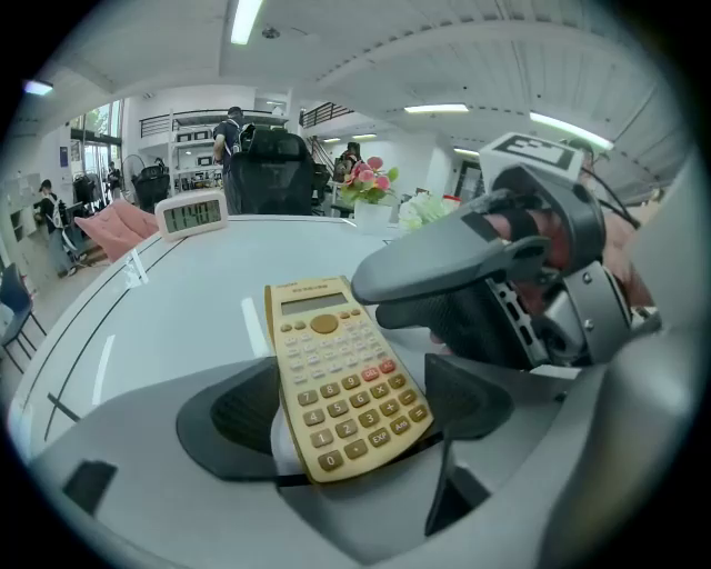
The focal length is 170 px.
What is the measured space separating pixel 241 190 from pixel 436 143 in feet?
17.078

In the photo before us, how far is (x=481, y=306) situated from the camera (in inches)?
4.38

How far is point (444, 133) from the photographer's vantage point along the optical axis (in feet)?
11.071

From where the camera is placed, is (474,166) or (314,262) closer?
(314,262)

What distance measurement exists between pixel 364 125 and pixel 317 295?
6.014 m

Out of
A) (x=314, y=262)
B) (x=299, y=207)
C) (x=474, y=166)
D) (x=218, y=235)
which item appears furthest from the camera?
(x=474, y=166)

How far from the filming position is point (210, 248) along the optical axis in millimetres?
217

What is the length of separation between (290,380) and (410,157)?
5.571 metres

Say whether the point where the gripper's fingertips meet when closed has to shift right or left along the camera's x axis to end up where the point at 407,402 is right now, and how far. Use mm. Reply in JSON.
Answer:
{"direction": "right", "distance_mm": 23}

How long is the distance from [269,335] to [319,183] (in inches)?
134.73

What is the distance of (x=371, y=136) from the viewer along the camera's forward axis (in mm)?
4253

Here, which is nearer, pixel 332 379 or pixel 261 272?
pixel 332 379

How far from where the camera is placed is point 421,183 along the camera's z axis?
4221mm

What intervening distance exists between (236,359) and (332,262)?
168 millimetres

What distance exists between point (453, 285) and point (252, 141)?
105.1cm

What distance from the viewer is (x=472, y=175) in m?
4.060

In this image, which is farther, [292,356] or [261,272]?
[261,272]

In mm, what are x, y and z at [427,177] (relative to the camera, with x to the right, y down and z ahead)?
(2080, -2876, 4074)

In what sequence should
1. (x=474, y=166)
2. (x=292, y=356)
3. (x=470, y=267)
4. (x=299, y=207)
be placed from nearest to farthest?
(x=470, y=267) < (x=292, y=356) < (x=299, y=207) < (x=474, y=166)

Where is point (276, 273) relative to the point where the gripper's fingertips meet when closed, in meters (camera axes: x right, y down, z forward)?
(-0.101, -0.060, 0.081)

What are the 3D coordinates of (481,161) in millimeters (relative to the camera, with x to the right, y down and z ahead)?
(105, -97, 101)

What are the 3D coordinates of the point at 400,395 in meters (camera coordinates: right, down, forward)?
(0.028, 0.068, 0.085)

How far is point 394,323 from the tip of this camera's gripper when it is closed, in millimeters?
41

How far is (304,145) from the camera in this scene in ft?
2.719

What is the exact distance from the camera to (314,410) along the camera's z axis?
7.3cm

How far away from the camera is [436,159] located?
385.7cm

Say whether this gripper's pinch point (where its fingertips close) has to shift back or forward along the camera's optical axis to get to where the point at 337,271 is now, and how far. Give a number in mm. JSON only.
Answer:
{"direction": "forward", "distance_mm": 106}
